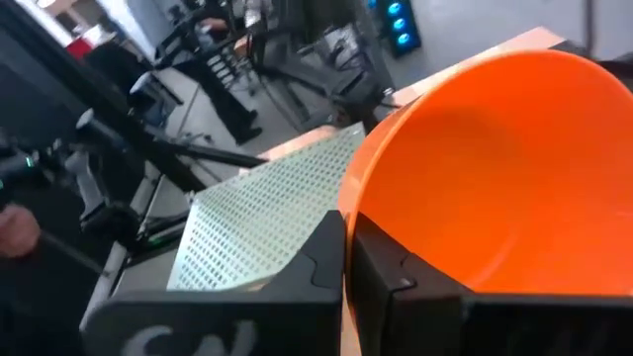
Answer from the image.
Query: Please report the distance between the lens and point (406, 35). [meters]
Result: approximately 2.77 m
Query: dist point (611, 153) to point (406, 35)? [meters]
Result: approximately 3.00 m
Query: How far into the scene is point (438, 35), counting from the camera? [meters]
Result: approximately 2.76 m
